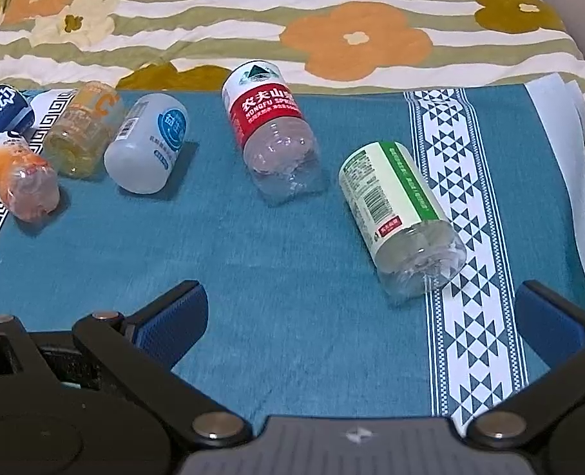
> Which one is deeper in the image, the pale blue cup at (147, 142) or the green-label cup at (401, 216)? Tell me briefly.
The pale blue cup, by depth.
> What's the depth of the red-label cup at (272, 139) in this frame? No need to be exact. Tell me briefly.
Roughly 0.37m.
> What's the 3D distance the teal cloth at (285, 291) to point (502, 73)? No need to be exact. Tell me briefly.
0.62m
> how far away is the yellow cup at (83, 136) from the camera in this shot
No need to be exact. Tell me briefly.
Maybe 0.40m.
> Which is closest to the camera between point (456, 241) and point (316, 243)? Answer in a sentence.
Point (456, 241) is nearer the lens.
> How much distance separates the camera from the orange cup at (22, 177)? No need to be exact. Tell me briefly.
Approximately 0.36m.
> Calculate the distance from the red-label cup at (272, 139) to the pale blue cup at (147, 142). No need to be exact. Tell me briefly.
~0.10m
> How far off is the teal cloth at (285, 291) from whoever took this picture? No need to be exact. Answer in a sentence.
The camera is 0.35m from the teal cloth at (285, 291).
